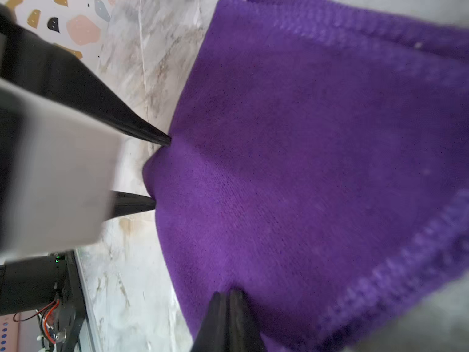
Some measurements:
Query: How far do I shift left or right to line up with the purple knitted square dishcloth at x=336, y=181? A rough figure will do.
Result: 4 cm right.
